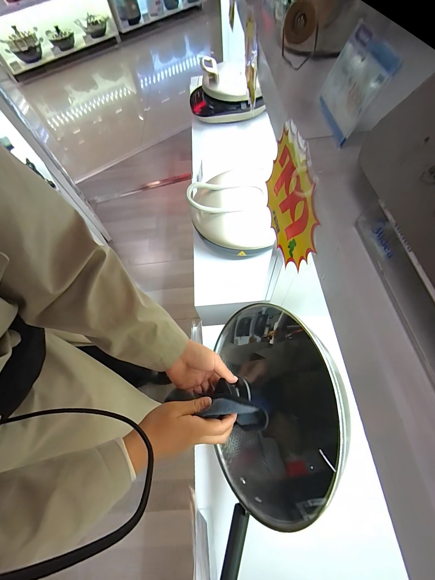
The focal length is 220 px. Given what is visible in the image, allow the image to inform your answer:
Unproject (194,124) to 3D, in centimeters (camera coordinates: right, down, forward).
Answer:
(-10.9, -77.5, 103.8)

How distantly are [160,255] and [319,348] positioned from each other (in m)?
1.247

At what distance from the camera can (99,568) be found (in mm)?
785

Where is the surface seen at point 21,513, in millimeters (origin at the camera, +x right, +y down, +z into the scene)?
(-193, 220, 219)

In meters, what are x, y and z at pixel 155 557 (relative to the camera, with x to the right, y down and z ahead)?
(-0.221, 0.952, 0.790)

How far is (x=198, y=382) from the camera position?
397 millimetres

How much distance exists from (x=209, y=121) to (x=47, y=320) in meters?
1.115

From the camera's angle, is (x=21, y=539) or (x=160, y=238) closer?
(x=21, y=539)

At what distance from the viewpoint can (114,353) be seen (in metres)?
0.324

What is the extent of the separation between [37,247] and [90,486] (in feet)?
0.890

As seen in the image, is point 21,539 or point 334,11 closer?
point 21,539

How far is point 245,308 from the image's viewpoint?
456 millimetres

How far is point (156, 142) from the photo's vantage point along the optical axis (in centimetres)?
186.9

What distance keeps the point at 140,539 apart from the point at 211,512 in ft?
1.990

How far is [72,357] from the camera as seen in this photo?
47.1 centimetres

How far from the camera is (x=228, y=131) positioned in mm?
1073

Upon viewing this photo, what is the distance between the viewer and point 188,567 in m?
0.770

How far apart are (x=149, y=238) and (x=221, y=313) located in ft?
3.380

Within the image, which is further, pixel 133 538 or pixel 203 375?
pixel 133 538

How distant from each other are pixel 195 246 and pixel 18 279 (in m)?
0.578

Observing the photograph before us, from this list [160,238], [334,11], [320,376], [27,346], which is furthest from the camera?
[160,238]

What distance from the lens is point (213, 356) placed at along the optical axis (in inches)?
14.48

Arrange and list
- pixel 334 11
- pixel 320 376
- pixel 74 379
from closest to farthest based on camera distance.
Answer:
pixel 334 11 → pixel 320 376 → pixel 74 379
